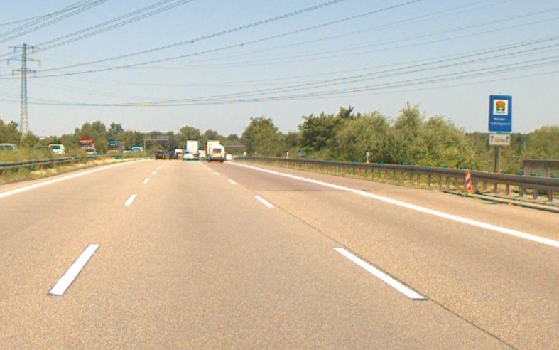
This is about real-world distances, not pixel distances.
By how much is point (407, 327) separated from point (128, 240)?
905cm

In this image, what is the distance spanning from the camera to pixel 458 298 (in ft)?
39.2

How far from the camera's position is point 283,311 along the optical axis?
35.1ft

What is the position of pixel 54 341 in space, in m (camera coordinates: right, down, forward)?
(-1.72, 1.22, 8.74)

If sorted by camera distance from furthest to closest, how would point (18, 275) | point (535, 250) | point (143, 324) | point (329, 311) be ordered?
point (535, 250) → point (18, 275) → point (329, 311) → point (143, 324)

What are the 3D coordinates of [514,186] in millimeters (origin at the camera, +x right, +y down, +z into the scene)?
(7645, 328, 38037)

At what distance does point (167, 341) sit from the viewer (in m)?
9.06

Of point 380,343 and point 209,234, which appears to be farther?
point 209,234

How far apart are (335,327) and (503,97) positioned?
107ft

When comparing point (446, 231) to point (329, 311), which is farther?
point (446, 231)

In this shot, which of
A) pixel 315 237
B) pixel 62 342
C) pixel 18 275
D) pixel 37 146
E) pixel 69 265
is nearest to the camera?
pixel 62 342

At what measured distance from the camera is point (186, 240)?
18443 millimetres

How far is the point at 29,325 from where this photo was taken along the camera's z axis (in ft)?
31.5

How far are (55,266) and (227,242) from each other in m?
4.39

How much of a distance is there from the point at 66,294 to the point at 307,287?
267 cm

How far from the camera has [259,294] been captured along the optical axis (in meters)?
11.8

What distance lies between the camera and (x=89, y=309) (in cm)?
1059

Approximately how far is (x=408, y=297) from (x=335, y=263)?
3217 mm

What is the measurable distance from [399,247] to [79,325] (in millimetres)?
9003

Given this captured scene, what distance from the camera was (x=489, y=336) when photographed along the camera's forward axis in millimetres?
9577

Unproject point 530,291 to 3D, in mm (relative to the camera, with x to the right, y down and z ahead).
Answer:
(2701, 1198, 12671)

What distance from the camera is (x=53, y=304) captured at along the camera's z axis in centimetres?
1087
